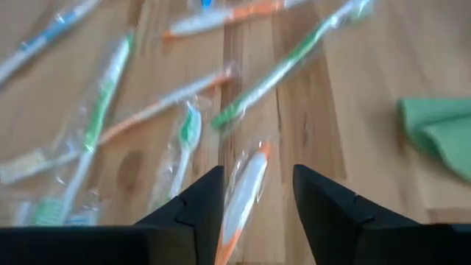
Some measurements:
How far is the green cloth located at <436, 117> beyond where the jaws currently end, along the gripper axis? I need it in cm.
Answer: 5.4
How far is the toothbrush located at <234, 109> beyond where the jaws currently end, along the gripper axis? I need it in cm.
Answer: 7.9
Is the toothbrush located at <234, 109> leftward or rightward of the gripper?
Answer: left
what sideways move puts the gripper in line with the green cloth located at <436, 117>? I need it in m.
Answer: right: 0.119
